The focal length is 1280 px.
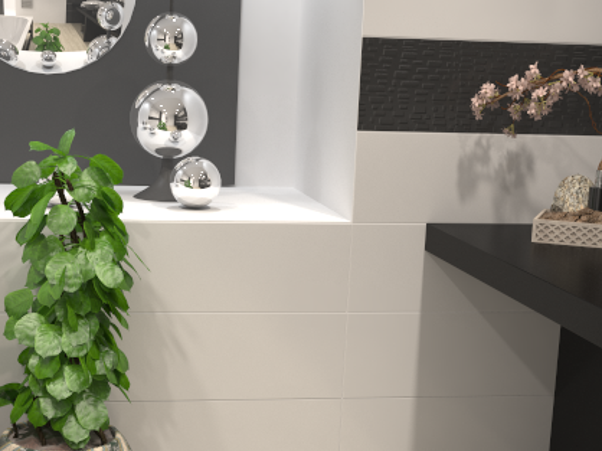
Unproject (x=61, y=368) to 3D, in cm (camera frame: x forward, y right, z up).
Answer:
(344, -65, -39)

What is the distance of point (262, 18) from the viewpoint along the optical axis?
4634mm

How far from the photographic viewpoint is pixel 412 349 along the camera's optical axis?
4048 millimetres

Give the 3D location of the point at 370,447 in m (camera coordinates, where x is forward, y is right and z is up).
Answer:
(4.07, 0.22, -0.71)

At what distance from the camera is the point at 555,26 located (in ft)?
13.1

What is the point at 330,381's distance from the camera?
4004 millimetres

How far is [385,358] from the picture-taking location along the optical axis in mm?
4032

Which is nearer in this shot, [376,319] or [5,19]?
[376,319]

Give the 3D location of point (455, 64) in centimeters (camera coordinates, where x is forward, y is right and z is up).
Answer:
(393, 47, 49)

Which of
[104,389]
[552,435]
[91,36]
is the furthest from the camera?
[91,36]

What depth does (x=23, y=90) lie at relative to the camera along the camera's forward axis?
176 inches

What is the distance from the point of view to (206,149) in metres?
4.64

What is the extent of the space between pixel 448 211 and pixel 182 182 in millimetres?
834

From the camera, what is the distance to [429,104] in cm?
394

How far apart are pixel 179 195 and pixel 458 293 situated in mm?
933

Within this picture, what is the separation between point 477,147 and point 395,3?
0.51m

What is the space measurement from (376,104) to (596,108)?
709 mm

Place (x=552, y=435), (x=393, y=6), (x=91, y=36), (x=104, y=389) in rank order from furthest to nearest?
(x=91, y=36)
(x=552, y=435)
(x=393, y=6)
(x=104, y=389)

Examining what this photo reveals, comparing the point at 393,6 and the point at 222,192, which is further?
the point at 222,192

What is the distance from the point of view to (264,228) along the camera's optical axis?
3881 millimetres

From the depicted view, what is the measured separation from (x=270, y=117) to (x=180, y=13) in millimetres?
495

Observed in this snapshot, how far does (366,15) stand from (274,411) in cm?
124

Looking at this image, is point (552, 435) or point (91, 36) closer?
point (552, 435)
